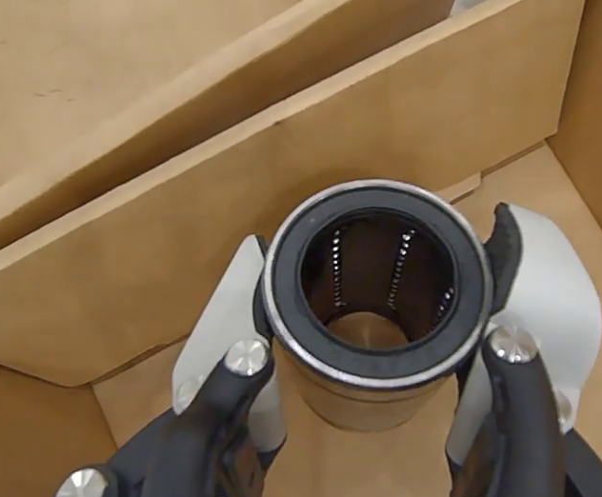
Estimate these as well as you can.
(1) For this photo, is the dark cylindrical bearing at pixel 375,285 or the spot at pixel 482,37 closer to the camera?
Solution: the spot at pixel 482,37
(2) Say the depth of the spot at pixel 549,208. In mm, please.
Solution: approx. 157 mm
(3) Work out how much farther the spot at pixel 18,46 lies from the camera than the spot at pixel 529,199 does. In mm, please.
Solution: approx. 48 mm
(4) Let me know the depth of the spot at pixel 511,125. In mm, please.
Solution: approx. 140 mm
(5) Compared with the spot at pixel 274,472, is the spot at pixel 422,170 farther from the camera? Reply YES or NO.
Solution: NO
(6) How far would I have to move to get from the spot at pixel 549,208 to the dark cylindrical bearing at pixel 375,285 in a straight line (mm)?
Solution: approx. 76 mm
